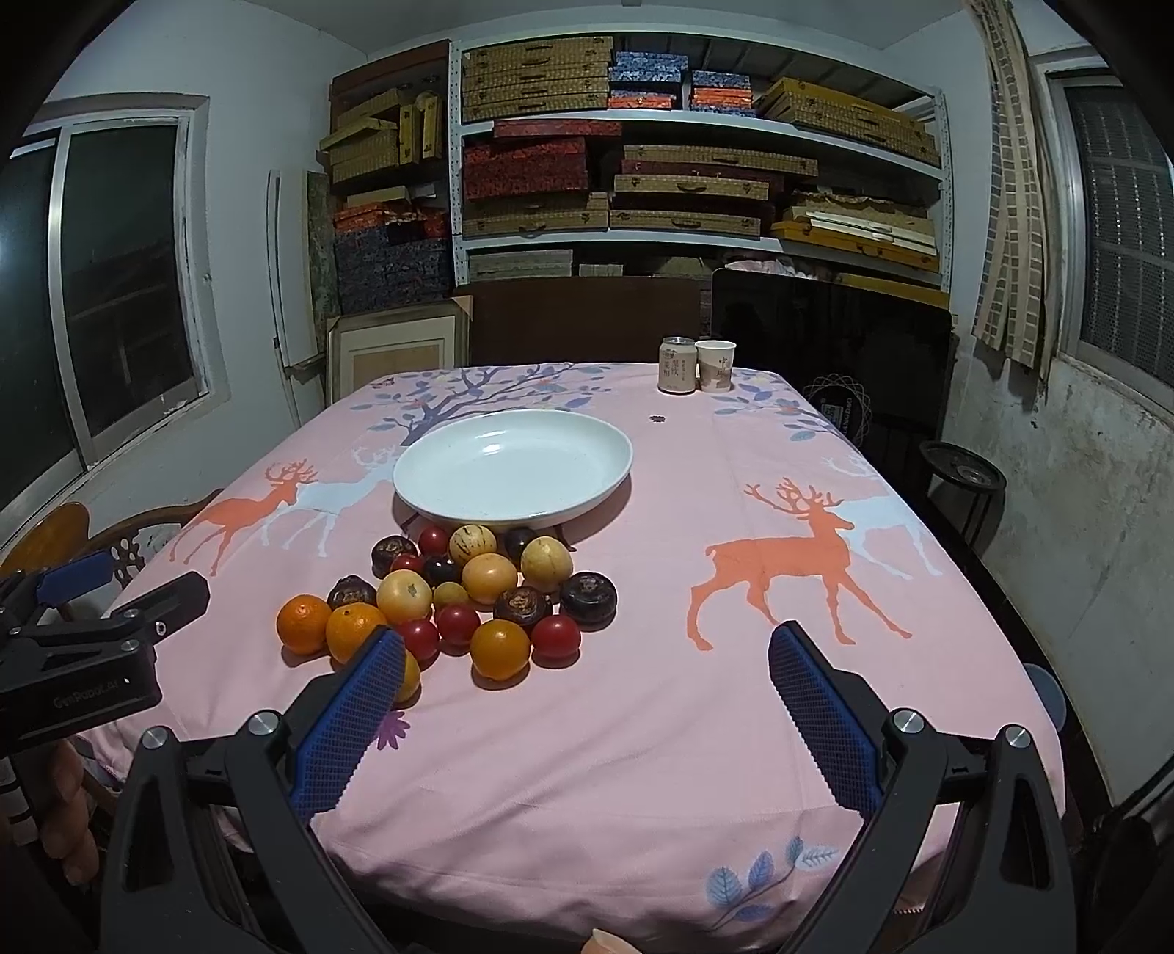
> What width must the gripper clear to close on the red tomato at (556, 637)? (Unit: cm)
3.2
